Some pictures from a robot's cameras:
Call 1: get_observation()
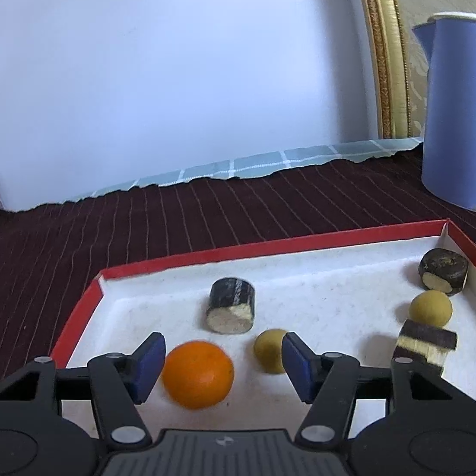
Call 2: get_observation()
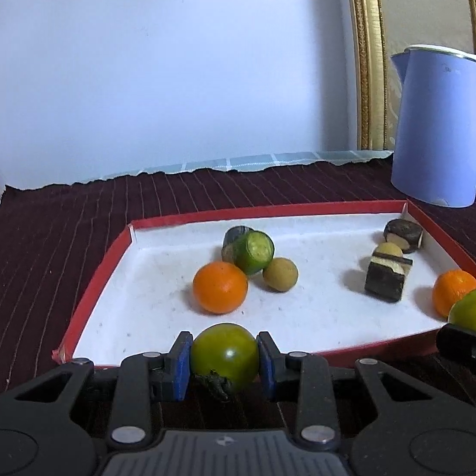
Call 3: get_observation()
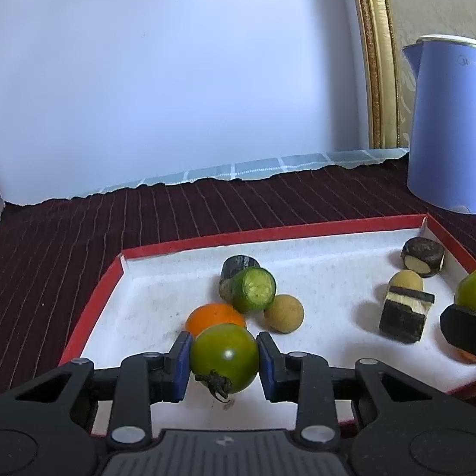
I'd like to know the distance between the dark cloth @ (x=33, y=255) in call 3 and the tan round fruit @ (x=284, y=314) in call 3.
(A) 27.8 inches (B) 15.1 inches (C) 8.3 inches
(B) 15.1 inches
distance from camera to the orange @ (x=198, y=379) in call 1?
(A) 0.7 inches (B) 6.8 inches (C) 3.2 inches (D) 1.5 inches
(B) 6.8 inches
